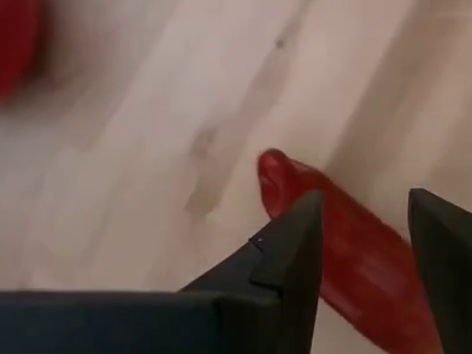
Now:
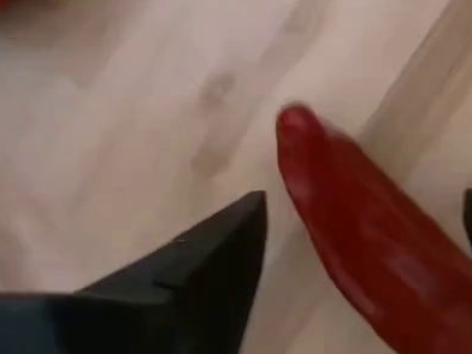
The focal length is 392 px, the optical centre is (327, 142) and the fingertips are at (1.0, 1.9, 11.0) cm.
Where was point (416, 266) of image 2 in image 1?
[382, 269]
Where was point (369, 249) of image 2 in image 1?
[342, 261]
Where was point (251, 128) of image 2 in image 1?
[234, 173]
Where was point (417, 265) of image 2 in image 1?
[383, 268]
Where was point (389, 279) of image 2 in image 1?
[361, 283]
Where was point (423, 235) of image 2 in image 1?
[386, 242]
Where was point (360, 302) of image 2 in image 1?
[341, 305]
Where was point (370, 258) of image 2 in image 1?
[344, 268]
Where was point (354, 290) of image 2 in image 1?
[335, 296]
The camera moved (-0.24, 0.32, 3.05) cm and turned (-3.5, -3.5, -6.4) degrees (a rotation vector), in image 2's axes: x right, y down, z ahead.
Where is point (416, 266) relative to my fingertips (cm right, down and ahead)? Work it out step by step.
Same point in image 1: (382, 269)
Lens distortion: small
Without the rotation = (382, 269) rotated by (3.5, 3.5, 6.4) degrees = (392, 251)
Parallax in x = 392 - 416 = -24 px
Pixels from centre = 392 - 327 = 65 px
Depth = (focal length * move right - pixels from centre * move ahead) / parallax = (392 * (-0.24) - 65 * 3.05) / (-24) = (-94.08 - 198.25) / (-24) = -292.33 / (-24) = 12.2 cm
Right of the camera = (x - centre x) * depth / focal length = (416 - 327) * 12.2 / 392 = 2.8 cm
Down from the camera = (y - centre y) * depth / focal length = (266 - 142) * 12.2 / 392 = 3.9 cm
From the fingertips = (right, down, depth) - fingertips = (2.8, 3.9, 12.2) - (1.0, 1.9, 11.0) = (1.8, 2.0, 1.2) cm
Between the fingers? no
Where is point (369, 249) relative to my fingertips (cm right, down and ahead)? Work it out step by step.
Same point in image 1: (342, 261)
Lens distortion: small
Without the rotation = (342, 261) rotated by (3.5, 3.5, 6.4) degrees = (354, 238)
Parallax in x = 354 - 369 = -15 px
Pixels from centre = 354 - 327 = 27 px
Depth = (focal length * move right - pixels from centre * move ahead) / parallax = (392 * (-0.24) - 27 * 3.05) / (-15) = (-94.08 - 82.35) / (-15) = -176.43 / (-15) = 11.8 cm
Right of the camera = (x - centre x) * depth / focal length = (369 - 327) * 11.8 / 392 = 1.3 cm
Down from the camera = (y - centre y) * depth / focal length = (249 - 142) * 11.8 / 392 = 3.2 cm
From the fingertips = (right, down, depth) - fingertips = (1.3, 3.2, 11.8) - (1.0, 1.9, 11.0) = (0.3, 1.3, 0.8) cm
Between the fingers? maybe
